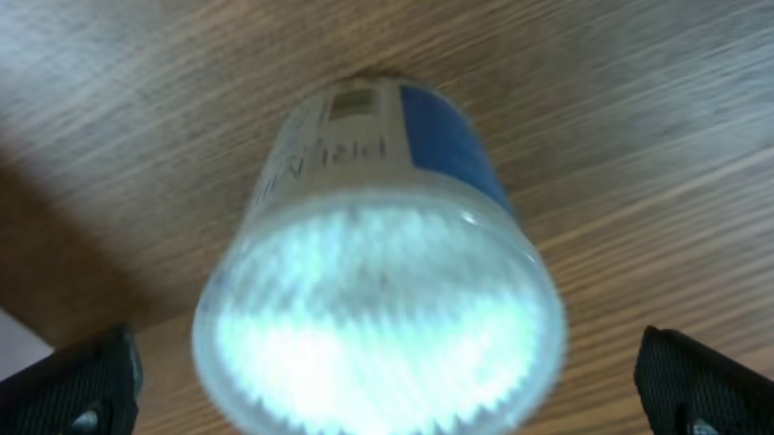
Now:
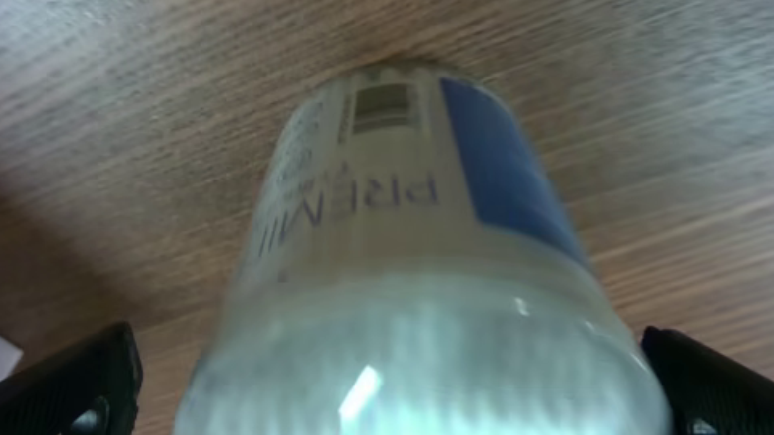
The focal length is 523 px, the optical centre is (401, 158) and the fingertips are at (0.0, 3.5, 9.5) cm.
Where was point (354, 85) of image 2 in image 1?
[332, 92]
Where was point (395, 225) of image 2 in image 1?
[352, 170]
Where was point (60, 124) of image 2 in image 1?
[97, 136]
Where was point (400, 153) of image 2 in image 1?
[361, 129]
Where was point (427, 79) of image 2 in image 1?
[389, 85]
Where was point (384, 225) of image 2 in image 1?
[344, 171]
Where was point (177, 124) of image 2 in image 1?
[192, 133]
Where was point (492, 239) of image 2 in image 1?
[422, 176]
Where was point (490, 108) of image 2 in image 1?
[440, 106]
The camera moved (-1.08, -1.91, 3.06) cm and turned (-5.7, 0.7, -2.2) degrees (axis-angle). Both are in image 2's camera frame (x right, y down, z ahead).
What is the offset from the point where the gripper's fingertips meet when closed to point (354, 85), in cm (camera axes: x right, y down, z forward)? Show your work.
Same point in image 1: (332, 92)
Lens distortion: small
Corrected for the turn = (332, 92) rotated by (5.7, -0.7, 2.2) degrees = (328, 35)
Shift in y = 35 − 85 = -50 px
Pixels from centre = 35 − 158 = -123 px
Depth = (focal length × move down − pixels from centre × move ahead) ÷ shift = (523 × (-1.91) − (-123) × 3.06) ÷ (-50) = (-998.93 − (-376.38)) ÷ (-50) = -622.55 ÷ (-50) = 12.5 cm
Right of the camera = (x − centre x) × depth ÷ focal length = (354 − 401) × 12.5 ÷ 523 = -1.1 cm
Down from the camera = (y − centre y) × depth ÷ focal length = (85 − 158) × 12.5 ÷ 523 = -1.7 cm
Offset = (right, down, depth) − fingertips = (-1.1, -1.7, 12.5) − (0.0, 3.5, 9.5) = (-1.1, -5.2, 3.0) cm
Is that point where the fingertips would close? no
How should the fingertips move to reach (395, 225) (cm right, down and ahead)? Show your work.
Same point in image 1: (352, 170)
Lens distortion: small
Corrected for the turn = (352, 170) rotated by (5.7, -0.7, 2.2) degrees = (346, 116)
Shift in y = 116 − 225 = -109 px
Pixels from centre = 116 − 158 = -42 px
Depth = (focal length × move down − pixels from centre × move ahead) ÷ shift = (523 × (-1.91) − (-42) × 3.06) ÷ (-109) = (-998.93 − (-128.52)) ÷ (-109) = -870.41 ÷ (-109) = 8.0 cm
Right of the camera = (x − centre x) × depth ÷ focal length = (395 − 401) × 8.0 ÷ 523 = -0.1 cm
Down from the camera = (y − centre y) × depth ÷ focal length = (225 − 158) × 8.0 ÷ 523 = 1.0 cm
Offset = (right, down, depth) − fingertips = (-0.1, 1.0, 8.0) − (0.0, 3.5, 9.5) = (-0.1, -2.5, -1.5) cm
Is that point where the fingertips would close? no
